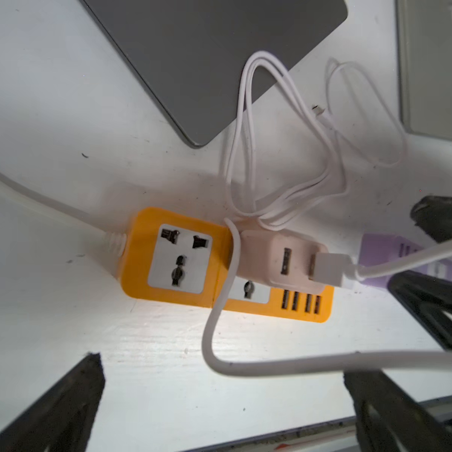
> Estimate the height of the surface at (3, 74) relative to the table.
About 0.0 centimeters
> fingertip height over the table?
About 8.7 centimeters
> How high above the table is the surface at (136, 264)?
About 3.0 centimeters
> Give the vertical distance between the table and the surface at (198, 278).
About 3.0 centimeters
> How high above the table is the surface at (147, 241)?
About 3.0 centimeters
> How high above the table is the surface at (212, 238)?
About 3.0 centimeters
